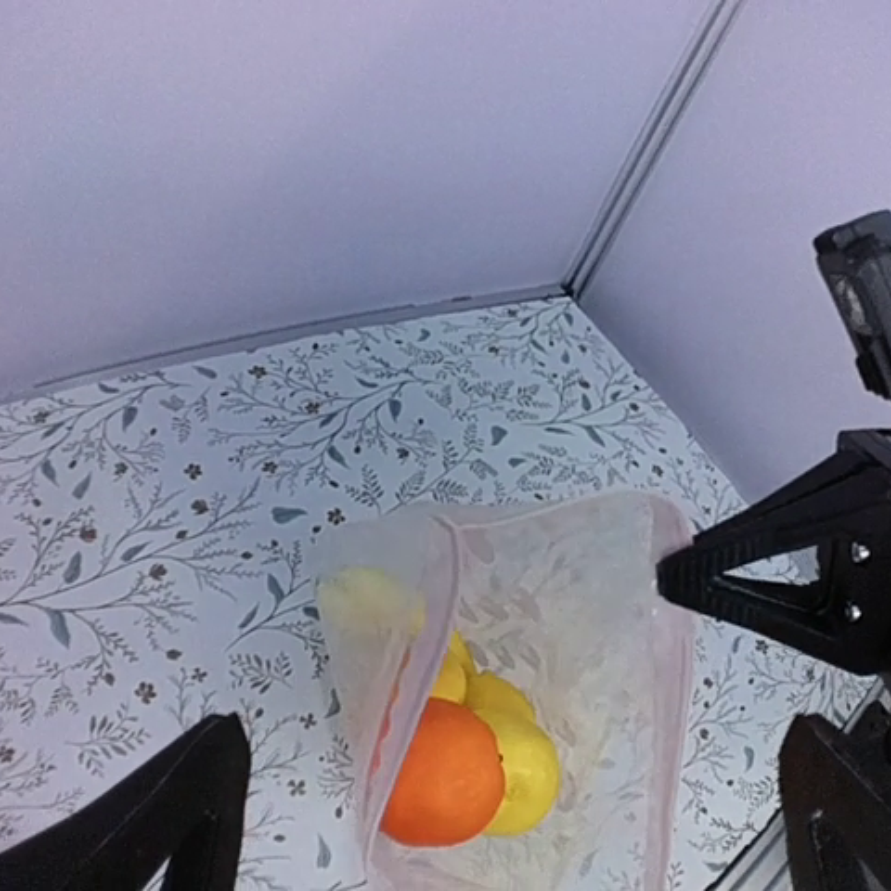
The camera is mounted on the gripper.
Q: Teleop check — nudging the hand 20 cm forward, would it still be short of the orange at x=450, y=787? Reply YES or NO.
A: NO.
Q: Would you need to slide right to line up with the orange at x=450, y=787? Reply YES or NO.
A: NO.
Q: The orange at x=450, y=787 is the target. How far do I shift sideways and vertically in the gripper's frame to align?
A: 2.8 cm left; 15.8 cm down.
